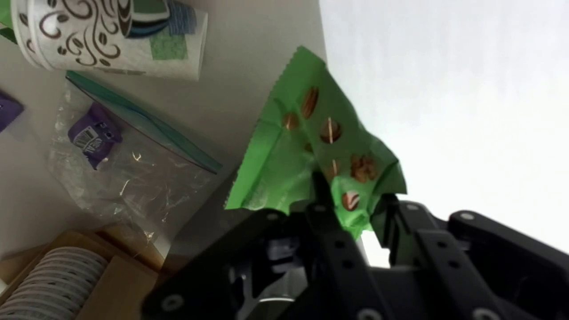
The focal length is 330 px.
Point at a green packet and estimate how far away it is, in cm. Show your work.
Location: (289, 149)
Endpoints: (256, 125), (405, 183)
Apparent size = √((405 - 256)² + (183 - 125)²) = 160 px
Physical size ≈ 7.8 cm
Distance from the camera = focal length · physical size / apparent size = 330 · 7.8 / 160 = 16.1 cm
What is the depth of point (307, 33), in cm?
31.2
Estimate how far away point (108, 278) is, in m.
0.375
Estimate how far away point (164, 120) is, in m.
0.352
